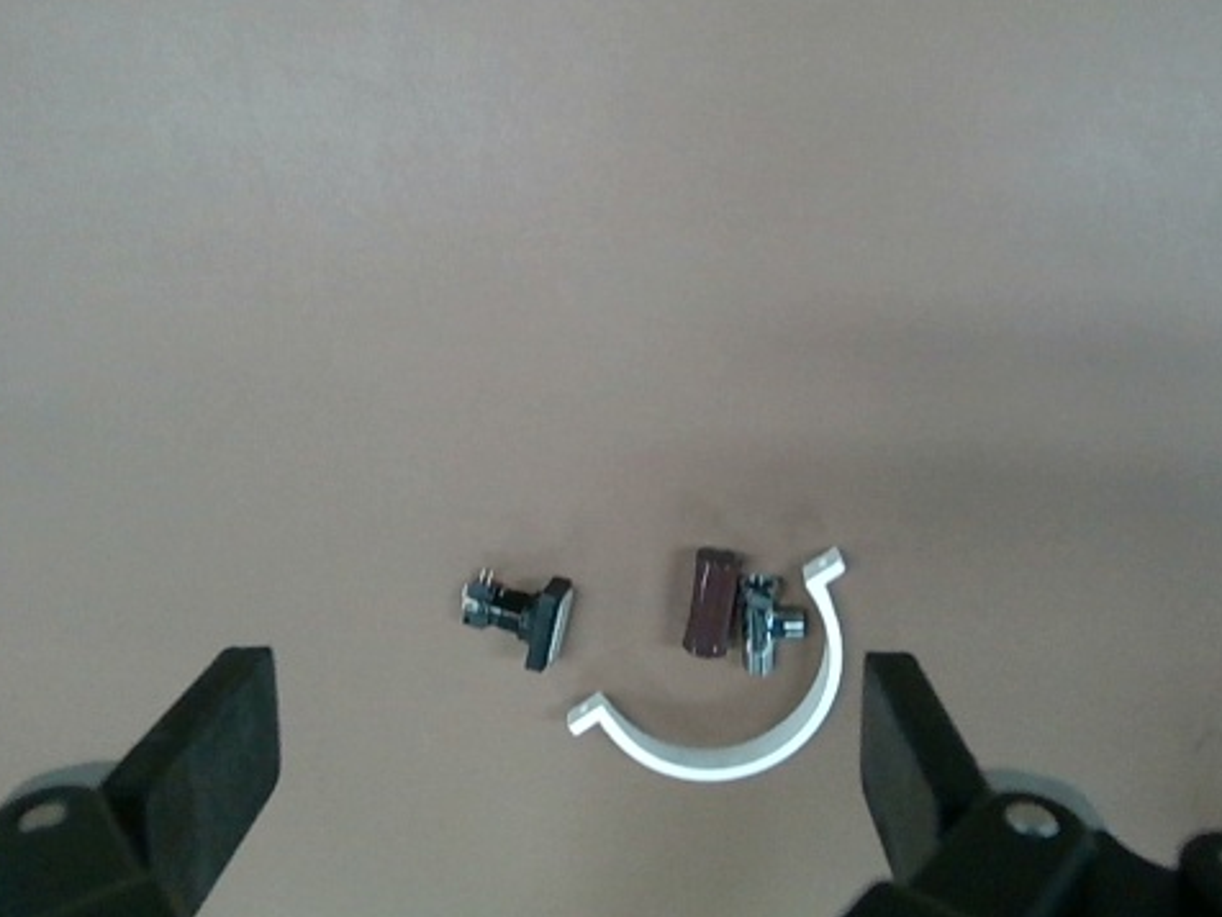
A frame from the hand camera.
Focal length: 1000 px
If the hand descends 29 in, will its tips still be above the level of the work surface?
no
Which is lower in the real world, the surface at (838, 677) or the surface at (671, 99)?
the surface at (671, 99)
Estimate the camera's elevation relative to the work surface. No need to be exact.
23 in
